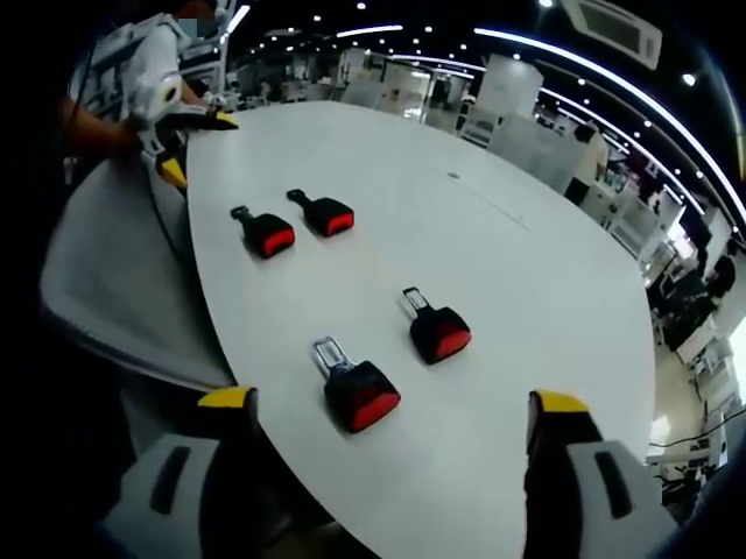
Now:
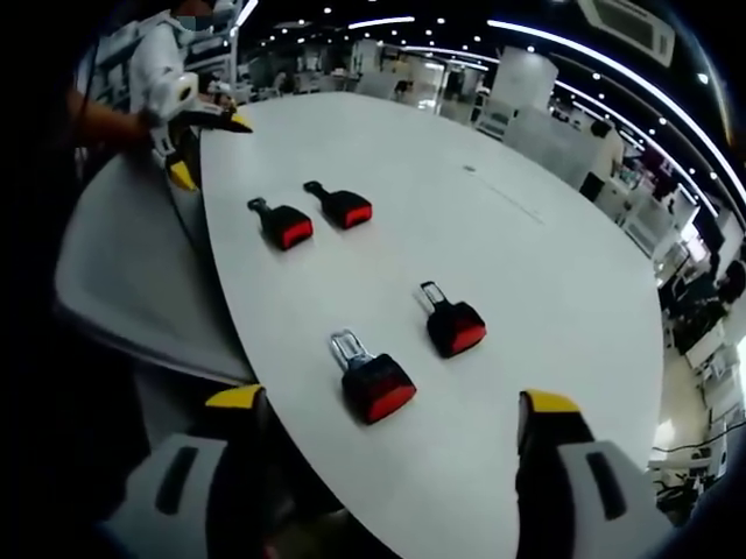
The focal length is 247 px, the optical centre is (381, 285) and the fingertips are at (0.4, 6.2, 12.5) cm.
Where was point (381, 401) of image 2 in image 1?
[365, 409]
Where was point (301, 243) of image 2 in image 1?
[283, 252]
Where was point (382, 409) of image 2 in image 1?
[366, 417]
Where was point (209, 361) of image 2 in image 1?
[191, 370]
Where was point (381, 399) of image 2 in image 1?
[364, 407]
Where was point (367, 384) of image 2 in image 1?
[350, 392]
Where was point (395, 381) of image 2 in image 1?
[378, 388]
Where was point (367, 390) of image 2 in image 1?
[350, 398]
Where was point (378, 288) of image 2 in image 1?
[360, 295]
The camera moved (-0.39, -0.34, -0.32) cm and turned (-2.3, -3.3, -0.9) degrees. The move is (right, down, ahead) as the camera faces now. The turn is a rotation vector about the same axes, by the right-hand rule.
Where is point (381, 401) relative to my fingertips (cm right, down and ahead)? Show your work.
In image 1: (365, 409)
Lens distortion: small
Without the rotation = (365, 409) rotated by (2.3, 3.3, 0.9) degrees = (378, 396)
Shift in y = 396 - 401 = -5 px, too small to triangulate
Estimated depth ≈ 17.6 cm
Right of the camera ≈ 0.0 cm
Down from the camera ≈ 8.9 cm
Offset = (right, down, depth) - fingertips = (0.0, 8.9, 17.6) - (0.4, 6.2, 12.5) = (-0.4, 2.7, 5.1) cm
Is that point where the fingertips would close? no
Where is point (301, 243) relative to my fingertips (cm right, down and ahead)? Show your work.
In image 1: (283, 252)
Lens distortion: small
Without the rotation = (283, 252) rotated by (2.3, 3.3, 0.9) degrees = (299, 241)
Shift in x = 299 - 301 = -2 px, too small to triangulate
Estimated depth ≈ 30.8 cm
Right of the camera ≈ -10.5 cm
Down from the camera ≈ -5.5 cm
Offset = (right, down, depth) - fingertips = (-10.5, -5.5, 30.8) - (0.4, 6.2, 12.5) = (-10.9, -11.7, 18.3) cm
Is that point where the fingertips would close? no
